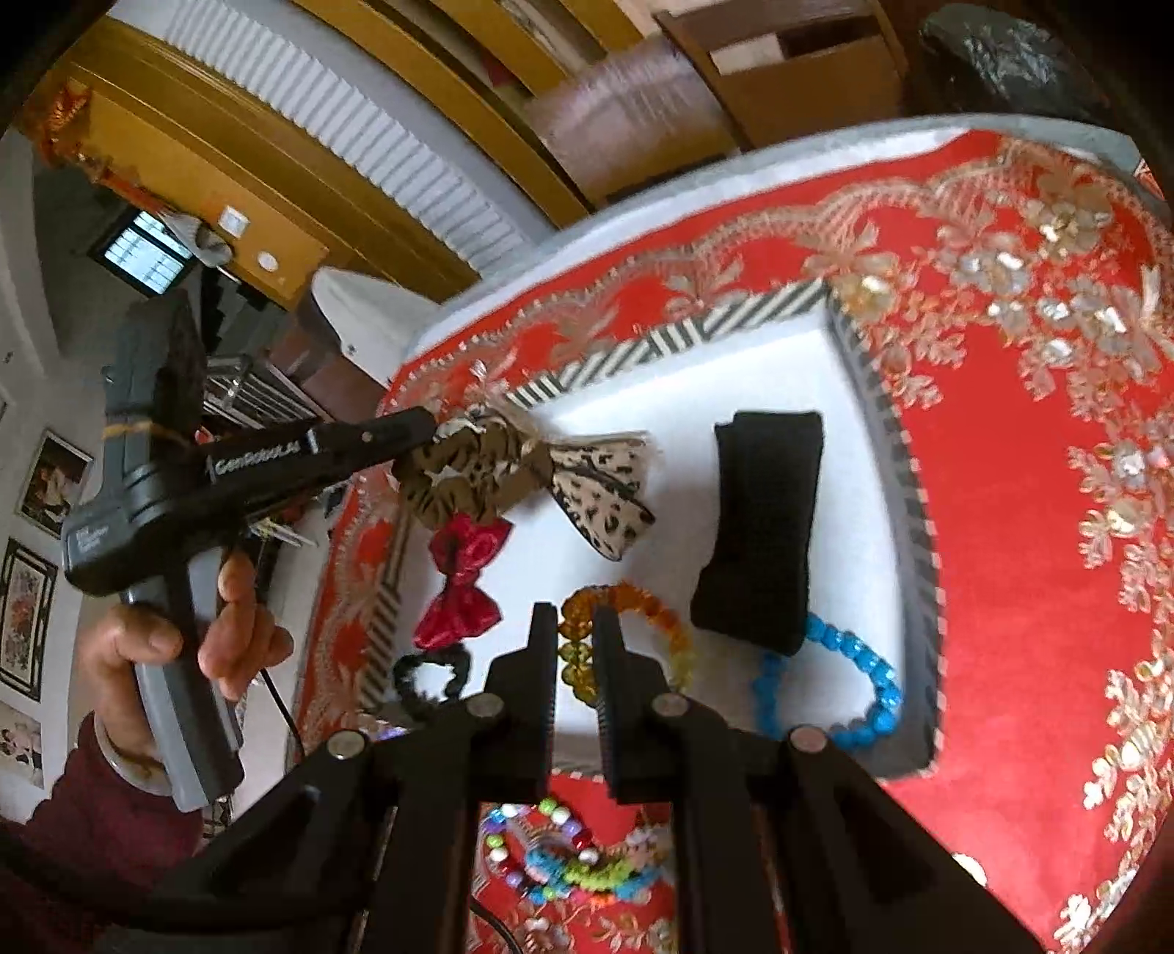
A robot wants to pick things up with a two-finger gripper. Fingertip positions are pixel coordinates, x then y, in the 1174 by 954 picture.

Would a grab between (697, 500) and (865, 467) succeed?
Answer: Yes

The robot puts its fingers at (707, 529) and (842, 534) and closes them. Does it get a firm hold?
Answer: Yes

